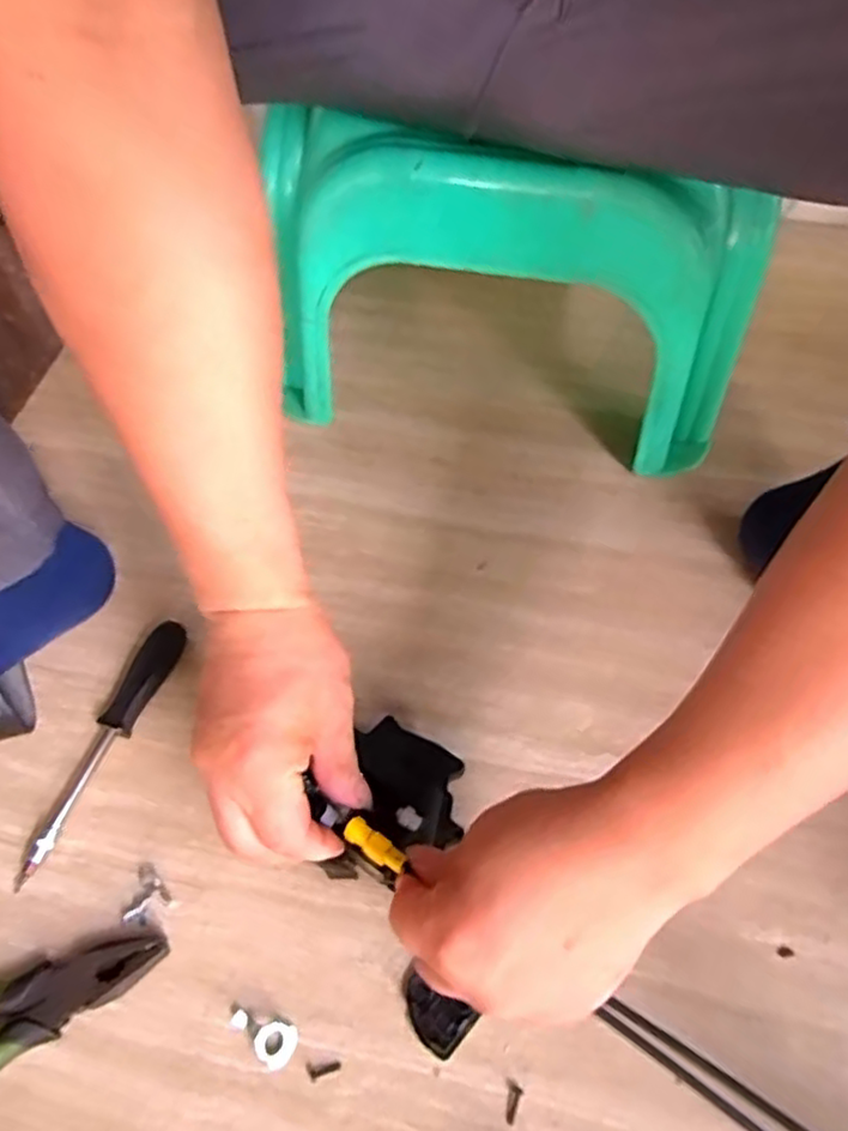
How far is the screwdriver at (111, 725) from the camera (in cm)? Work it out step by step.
Opposite edges: (184, 626), (14, 881)
True span across the line of sight ≈ 19.0 cm
Span in pixels = √((184 - 14)² + (881 - 626)²) = 306 px
Focal length ≈ 730 px
Depth = focal length × true span / span in pixels = 730 × 19.0 / 306 = 45.3 cm
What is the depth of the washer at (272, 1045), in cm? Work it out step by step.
Opposite edges: (275, 1019), (275, 1071)
True span across the line of sight ≈ 2.6 cm
Span in pixels = 1071 - 1019 = 52 px
Depth = focal length × true span / span in pixels = 730 × 2.6 / 52 = 36.5 cm
